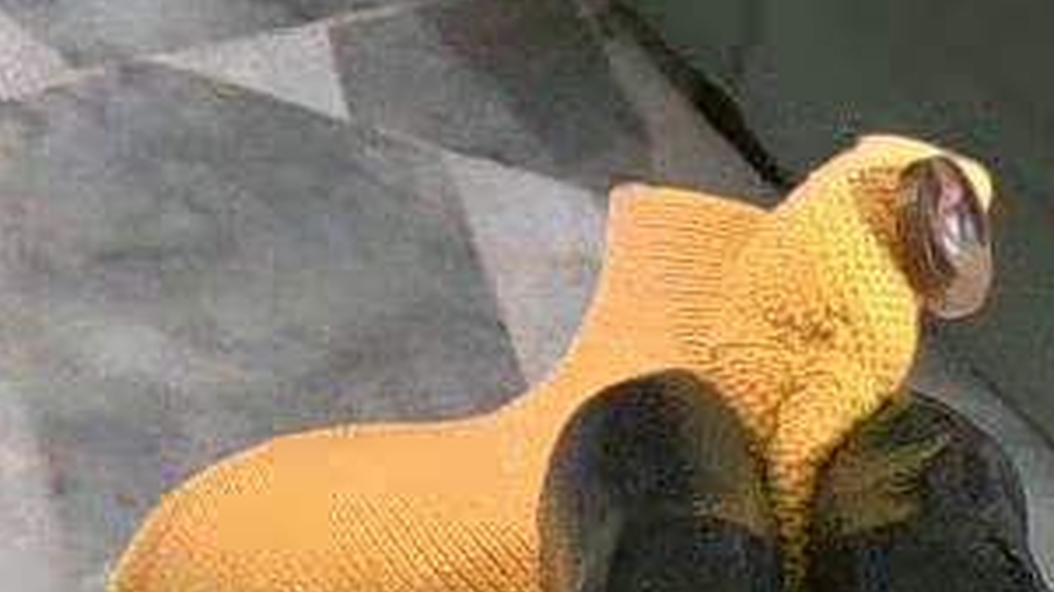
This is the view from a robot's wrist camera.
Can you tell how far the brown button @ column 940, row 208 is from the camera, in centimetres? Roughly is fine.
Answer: 9
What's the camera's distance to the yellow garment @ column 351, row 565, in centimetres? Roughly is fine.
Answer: 13
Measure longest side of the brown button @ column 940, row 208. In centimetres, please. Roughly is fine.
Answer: 1
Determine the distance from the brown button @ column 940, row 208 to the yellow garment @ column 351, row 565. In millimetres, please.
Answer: 65
